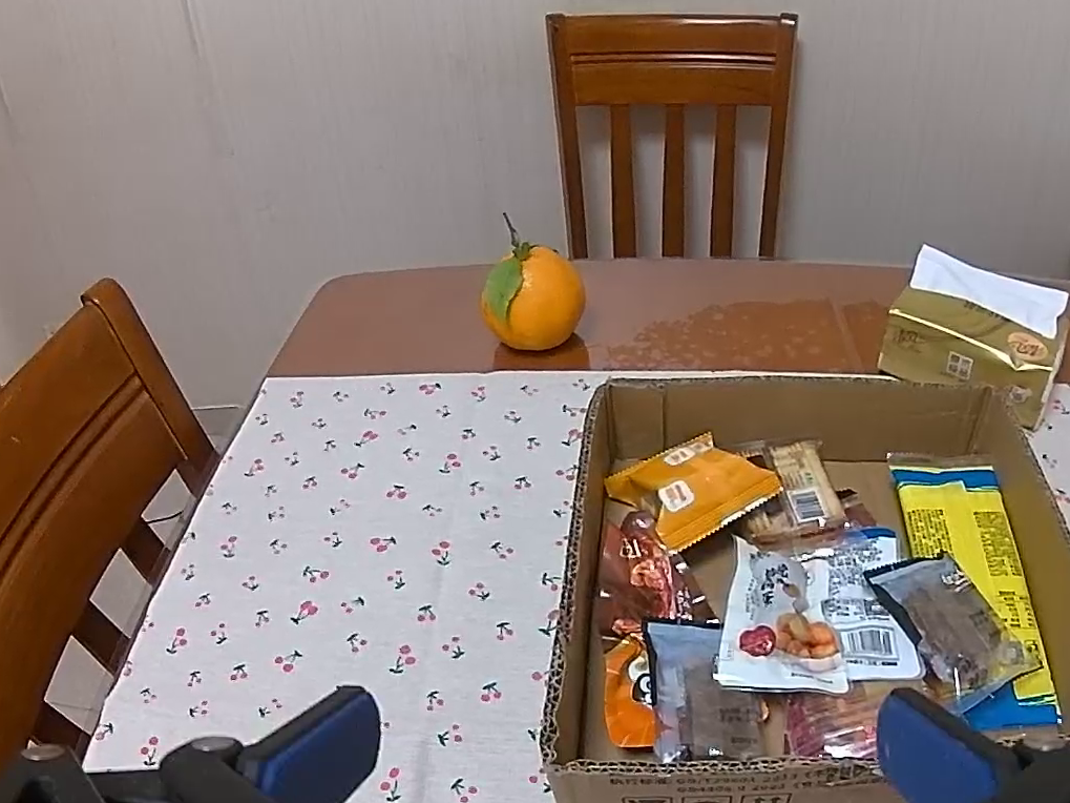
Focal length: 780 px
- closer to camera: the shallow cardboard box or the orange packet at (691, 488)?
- Going with the shallow cardboard box.
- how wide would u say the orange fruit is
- It's about 0.077 metres across.
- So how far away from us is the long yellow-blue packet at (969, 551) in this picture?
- Somewhere near 0.394 metres.
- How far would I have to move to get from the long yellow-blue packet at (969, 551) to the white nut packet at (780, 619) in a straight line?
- Roughly 0.124 metres in a straight line.
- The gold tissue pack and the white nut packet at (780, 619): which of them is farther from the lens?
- The gold tissue pack, I'd say.
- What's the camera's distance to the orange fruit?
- Close to 0.549 metres.
